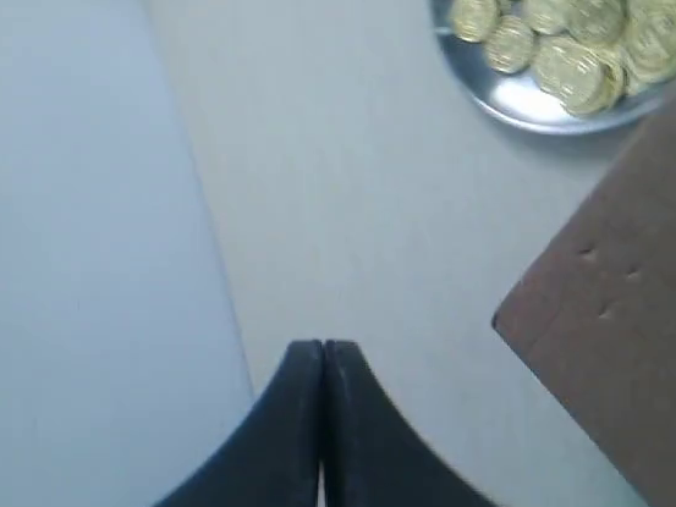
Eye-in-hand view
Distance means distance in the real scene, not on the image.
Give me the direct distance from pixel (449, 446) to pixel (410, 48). 0.307 meters
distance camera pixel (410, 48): 0.448 meters
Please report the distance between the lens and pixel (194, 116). 0.670 meters
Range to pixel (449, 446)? 0.479 meters
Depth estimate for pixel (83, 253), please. 0.570 meters
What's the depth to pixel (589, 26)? 0.350 meters
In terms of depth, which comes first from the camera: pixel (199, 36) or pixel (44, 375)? pixel (44, 375)
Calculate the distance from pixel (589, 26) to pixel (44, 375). 0.492 meters
